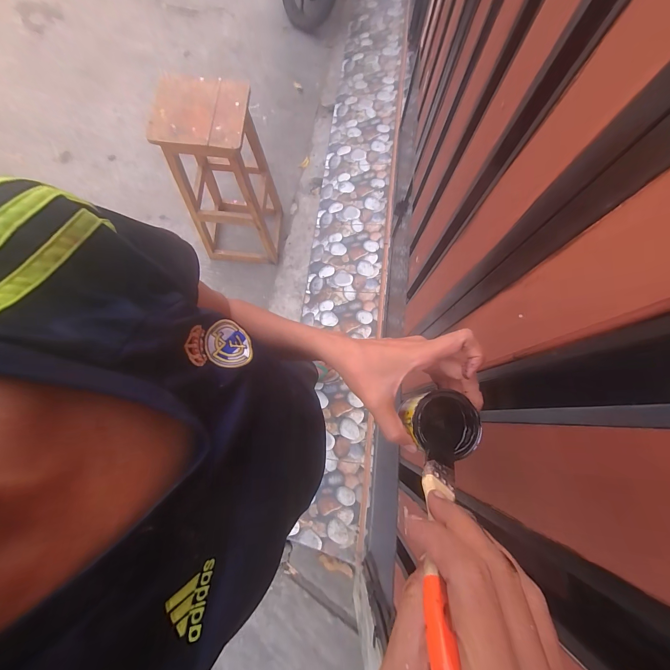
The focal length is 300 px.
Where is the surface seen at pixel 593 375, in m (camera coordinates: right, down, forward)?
(0.204, 0.032, 0.234)

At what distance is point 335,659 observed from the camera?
124.9 cm

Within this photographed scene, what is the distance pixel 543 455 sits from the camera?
0.890ft

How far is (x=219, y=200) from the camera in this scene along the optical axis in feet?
5.285

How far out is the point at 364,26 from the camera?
80.73 inches

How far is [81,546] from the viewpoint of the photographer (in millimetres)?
141

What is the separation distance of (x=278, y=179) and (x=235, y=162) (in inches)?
29.58

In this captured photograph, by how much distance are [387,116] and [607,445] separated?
2.088 metres

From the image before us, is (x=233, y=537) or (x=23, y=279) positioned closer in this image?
(x=23, y=279)

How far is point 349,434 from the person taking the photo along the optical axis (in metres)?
1.317

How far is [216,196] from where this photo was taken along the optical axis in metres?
1.542

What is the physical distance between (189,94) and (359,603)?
187.2 cm

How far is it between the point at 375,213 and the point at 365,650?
1790 millimetres

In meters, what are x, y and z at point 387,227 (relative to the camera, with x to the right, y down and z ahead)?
(0.277, -0.570, 1.581)

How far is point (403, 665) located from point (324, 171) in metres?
2.007

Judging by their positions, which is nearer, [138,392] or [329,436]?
[138,392]

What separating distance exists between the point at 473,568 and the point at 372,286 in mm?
1445

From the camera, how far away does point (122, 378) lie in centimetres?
16.6

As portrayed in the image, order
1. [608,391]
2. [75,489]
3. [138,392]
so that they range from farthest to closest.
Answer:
[608,391]
[138,392]
[75,489]

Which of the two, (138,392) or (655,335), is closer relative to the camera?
(138,392)

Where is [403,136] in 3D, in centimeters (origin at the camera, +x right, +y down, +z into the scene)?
(38.6, -112.1, 168.2)

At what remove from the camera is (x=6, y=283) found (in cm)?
14.5

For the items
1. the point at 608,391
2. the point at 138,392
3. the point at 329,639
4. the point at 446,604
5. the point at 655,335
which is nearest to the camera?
the point at 446,604
